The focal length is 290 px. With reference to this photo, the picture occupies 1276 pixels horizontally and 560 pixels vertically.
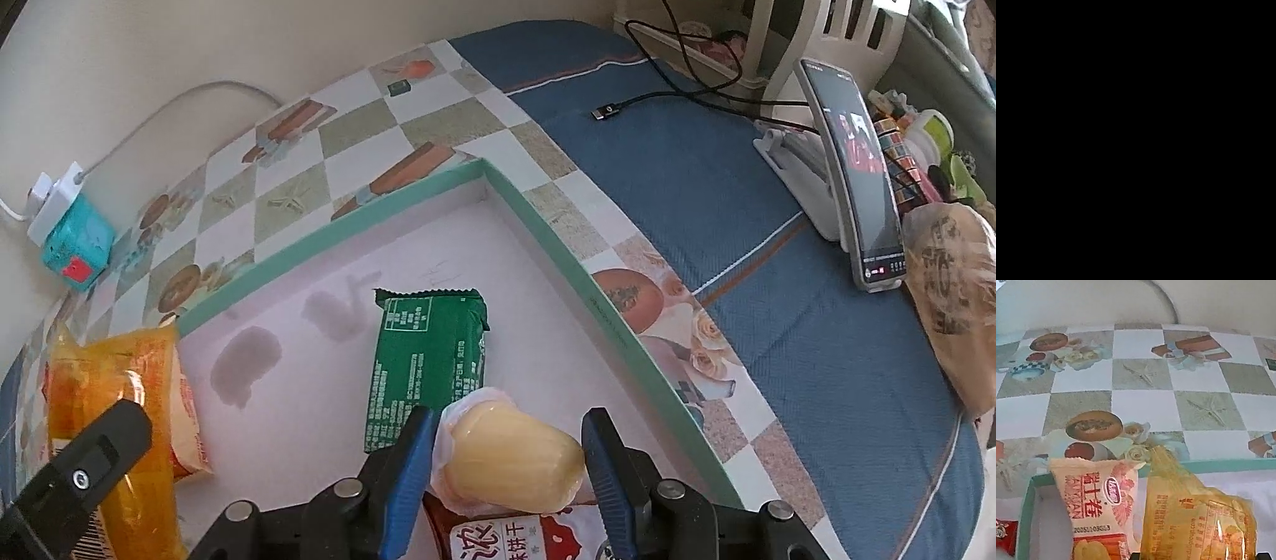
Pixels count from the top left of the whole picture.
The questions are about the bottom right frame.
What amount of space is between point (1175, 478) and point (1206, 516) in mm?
24

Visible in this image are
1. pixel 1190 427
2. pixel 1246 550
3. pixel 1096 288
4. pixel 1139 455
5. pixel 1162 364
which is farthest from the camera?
pixel 1096 288

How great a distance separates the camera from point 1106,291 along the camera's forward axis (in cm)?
38.7

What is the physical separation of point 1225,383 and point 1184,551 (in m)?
0.276

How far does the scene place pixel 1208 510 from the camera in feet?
0.319

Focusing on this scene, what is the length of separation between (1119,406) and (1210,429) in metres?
0.095

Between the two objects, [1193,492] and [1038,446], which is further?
[1038,446]

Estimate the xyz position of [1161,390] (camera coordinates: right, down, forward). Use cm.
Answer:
(2.7, -3.3, 31.8)

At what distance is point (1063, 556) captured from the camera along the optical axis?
0.187 metres

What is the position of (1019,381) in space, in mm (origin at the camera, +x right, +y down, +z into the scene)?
(-140, -51, 325)

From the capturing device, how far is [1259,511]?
0.215m

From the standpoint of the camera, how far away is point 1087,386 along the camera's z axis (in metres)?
0.318

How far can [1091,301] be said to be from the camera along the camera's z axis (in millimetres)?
395

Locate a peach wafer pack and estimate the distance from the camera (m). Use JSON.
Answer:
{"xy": [1098, 521], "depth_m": 0.162}

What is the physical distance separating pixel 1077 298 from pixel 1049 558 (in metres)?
0.339

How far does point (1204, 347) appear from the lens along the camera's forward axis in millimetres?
383

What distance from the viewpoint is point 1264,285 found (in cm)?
38.5

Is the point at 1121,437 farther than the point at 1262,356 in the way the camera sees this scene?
No
